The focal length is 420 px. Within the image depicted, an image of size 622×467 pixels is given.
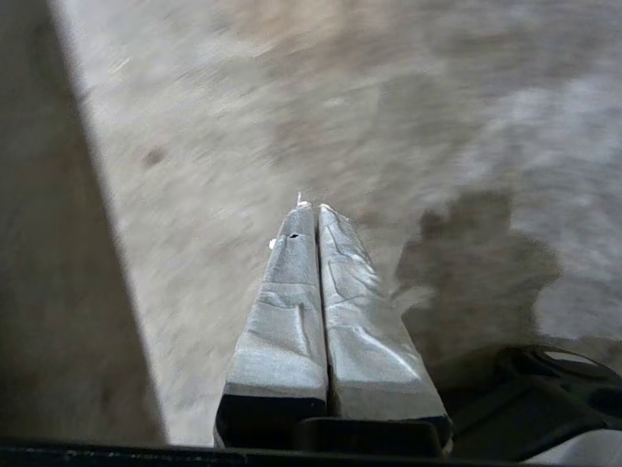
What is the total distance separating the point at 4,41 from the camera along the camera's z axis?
47.2 centimetres

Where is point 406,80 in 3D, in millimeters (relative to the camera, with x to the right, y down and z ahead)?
(111, -180, 505)

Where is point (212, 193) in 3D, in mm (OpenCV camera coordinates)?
(-123, -49, 511)

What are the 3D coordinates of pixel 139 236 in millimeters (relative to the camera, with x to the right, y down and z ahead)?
(-217, 4, 513)

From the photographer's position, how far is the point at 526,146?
524 millimetres

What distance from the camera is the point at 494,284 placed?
0.55 meters

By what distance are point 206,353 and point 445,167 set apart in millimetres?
382

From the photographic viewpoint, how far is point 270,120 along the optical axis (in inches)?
19.80

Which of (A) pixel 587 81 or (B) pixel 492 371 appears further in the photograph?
(B) pixel 492 371

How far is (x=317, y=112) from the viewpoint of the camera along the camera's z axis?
19.87 inches

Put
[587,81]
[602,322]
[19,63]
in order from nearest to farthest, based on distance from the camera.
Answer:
[19,63] → [587,81] → [602,322]

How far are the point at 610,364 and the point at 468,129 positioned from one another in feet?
1.18

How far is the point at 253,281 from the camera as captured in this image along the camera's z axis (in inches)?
20.91

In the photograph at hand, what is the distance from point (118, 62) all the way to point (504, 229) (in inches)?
20.14

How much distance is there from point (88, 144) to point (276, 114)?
0.768 ft

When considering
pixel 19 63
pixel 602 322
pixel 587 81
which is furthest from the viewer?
pixel 602 322

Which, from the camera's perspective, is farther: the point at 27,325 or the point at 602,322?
the point at 602,322

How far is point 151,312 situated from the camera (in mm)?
528

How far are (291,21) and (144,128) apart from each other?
0.22 metres

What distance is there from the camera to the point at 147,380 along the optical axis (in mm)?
541

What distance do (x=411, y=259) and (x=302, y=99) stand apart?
9.35 inches

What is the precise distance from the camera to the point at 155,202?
1.668ft
